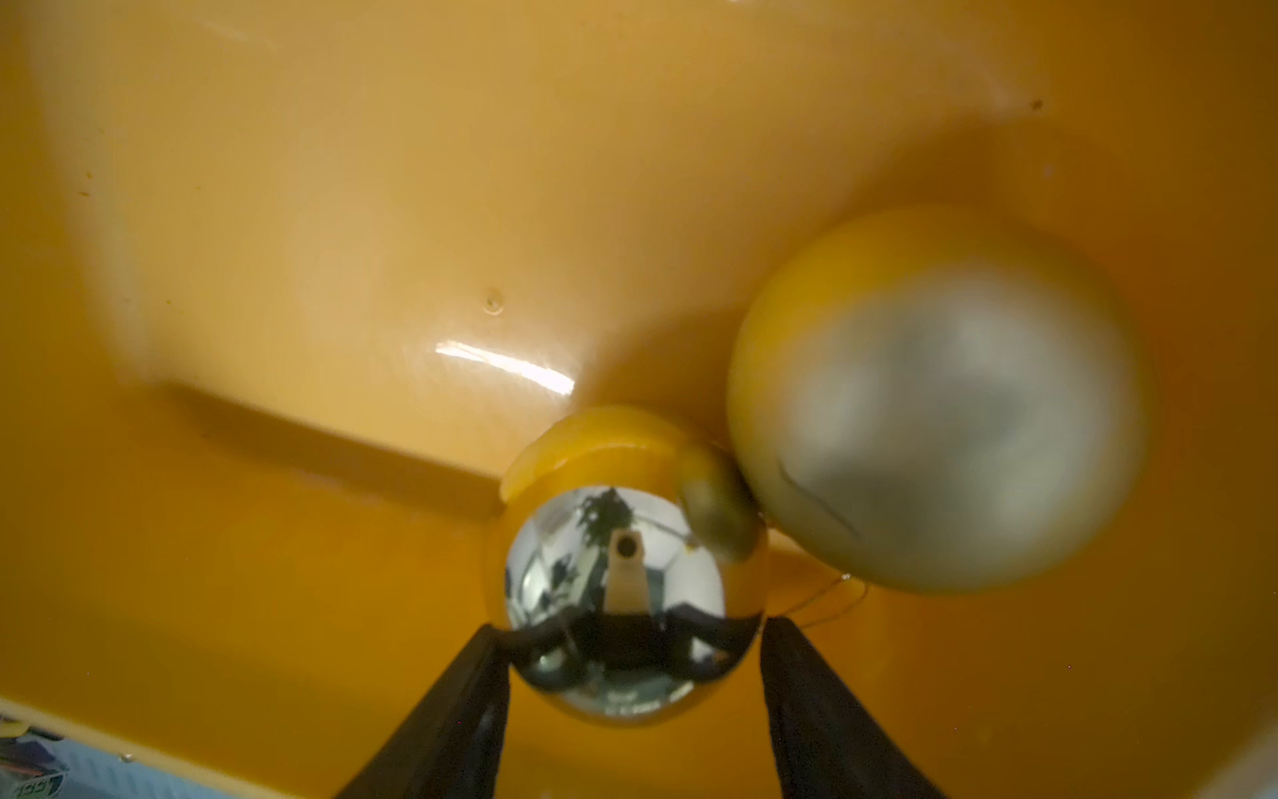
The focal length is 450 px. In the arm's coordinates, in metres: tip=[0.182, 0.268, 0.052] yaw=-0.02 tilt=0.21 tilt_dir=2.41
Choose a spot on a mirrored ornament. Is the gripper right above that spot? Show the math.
Mirrored ornament: at (624, 588)
Spot straight below the gripper: (653, 540)
Gap right in the picture ~ 0.000 m
Gap up in the picture ~ 0.027 m (measured parallel to the ground, though from here the point appears below the landing spot)
Picture right, in the arm's axes = (cos(yaw), sin(yaw)) = (cos(-0.02), sin(-0.02)) = (1.000, -0.020)
Picture up, in the arm's axes = (-sin(yaw), cos(yaw)) = (0.020, 1.000)
Move = gap right * picture right + gap up * picture up = 0.000 * (1.000, -0.020) + 0.027 * (0.020, 1.000) = (0.001, 0.027) m
Target = tip + move = (0.182, 0.268) + (0.001, 0.027) = (0.183, 0.295) m
Length of the move = sqrt(0.001**2 + 0.027**2) = 0.027 m
Lined up (within 0.02 m)? 0.027 >= 0.02, so no
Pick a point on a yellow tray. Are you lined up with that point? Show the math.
Yellow tray: at (345, 208)
Spot straight below the gripper: (653, 540)
Gap right in the picture ~ -0.077 m
Gap up in the picture ~ 0.083 m
Picture right, in the arm's axes = (cos(yaw), sin(yaw)) = (cos(-0.02), sin(-0.02)) = (1.000, -0.020)
Picture up, in the arm's axes = (-sin(yaw), cos(yaw)) = (0.020, 1.000)
Move = gap right * picture right + gap up * picture up = -0.077 * (1.000, -0.020) + 0.083 * (0.020, 1.000) = (-0.075, 0.085) m
Target = tip + move = (0.182, 0.268) + (-0.075, 0.085) = (0.107, 0.353) m
Length of the move = sqrt((-0.075)**2 + 0.085**2) = 0.113 m
Lined up (within 0.02 m)? 0.113 >= 0.02, so no
